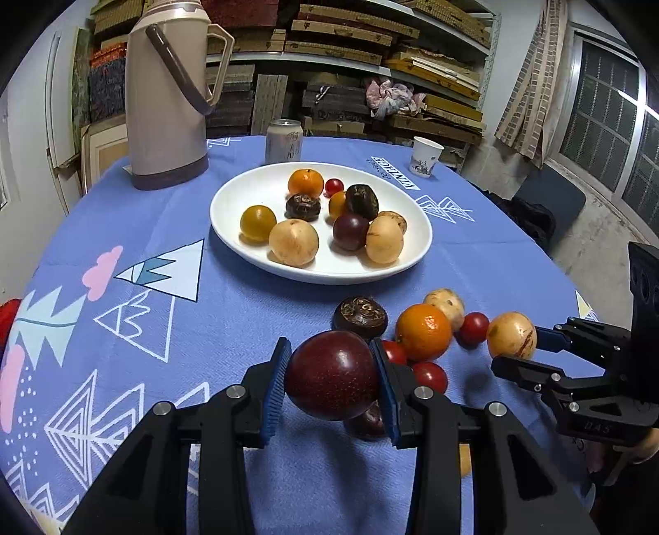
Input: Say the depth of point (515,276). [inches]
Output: 12.0 in.
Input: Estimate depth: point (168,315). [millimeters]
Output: It's about 182 mm away.
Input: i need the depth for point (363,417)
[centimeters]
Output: Approximately 13.7 cm.
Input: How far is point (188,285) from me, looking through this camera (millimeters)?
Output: 209 mm from the camera.
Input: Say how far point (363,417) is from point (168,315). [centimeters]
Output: My estimate is 17.2 cm.
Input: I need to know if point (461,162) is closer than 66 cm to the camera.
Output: no
